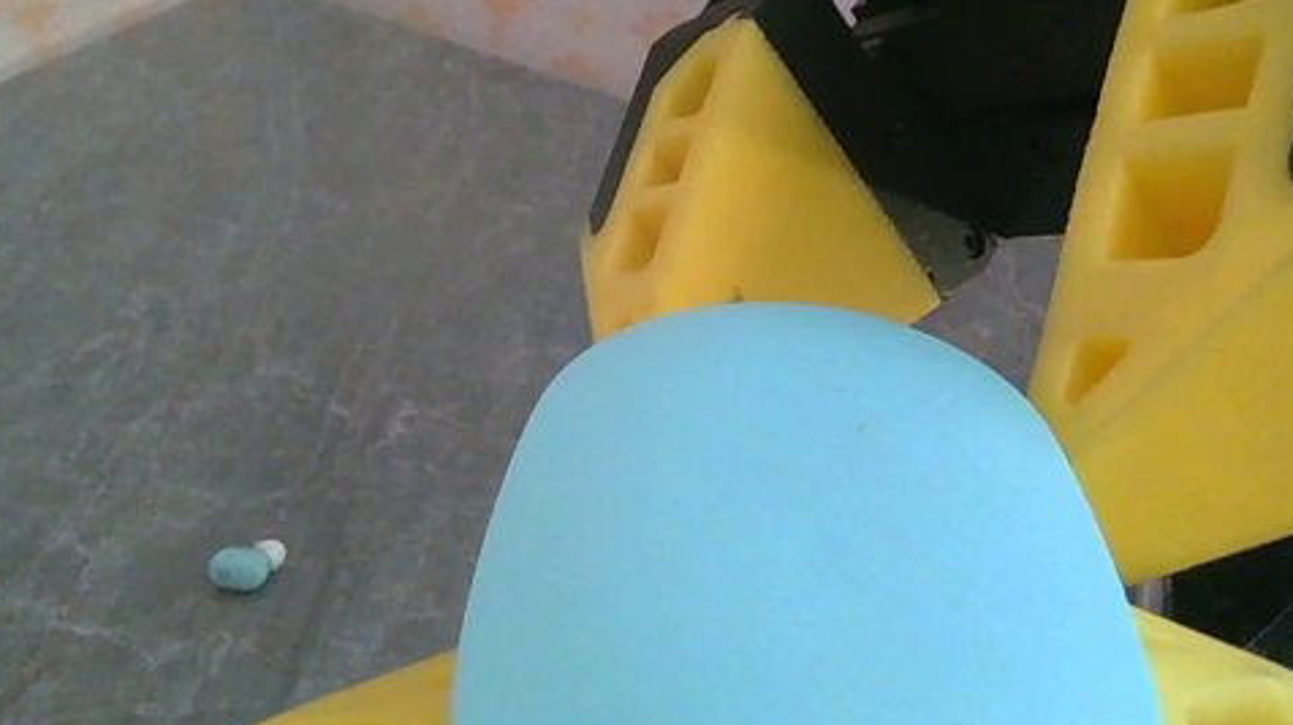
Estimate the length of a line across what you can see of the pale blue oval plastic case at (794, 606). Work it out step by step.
True size ≈ 3.9 cm
Edge pixels: (471, 606), (1125, 606)
Size in the image = 1125 − 471 = 654 px
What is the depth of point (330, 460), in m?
0.477
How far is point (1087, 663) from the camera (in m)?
0.060
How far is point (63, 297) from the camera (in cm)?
52.5
